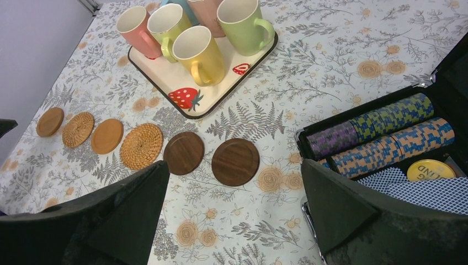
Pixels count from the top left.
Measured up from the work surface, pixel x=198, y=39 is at 9.0 centimetres.
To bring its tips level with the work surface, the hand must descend 26.1 centimetres.
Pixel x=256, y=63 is 1.7 centimetres above the work surface.
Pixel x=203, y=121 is 0.0 centimetres above the work surface.
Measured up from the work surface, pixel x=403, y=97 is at 3.3 centimetres.
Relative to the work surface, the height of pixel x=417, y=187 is 3.5 centimetres.
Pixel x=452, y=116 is 4.1 centimetres above the work surface.
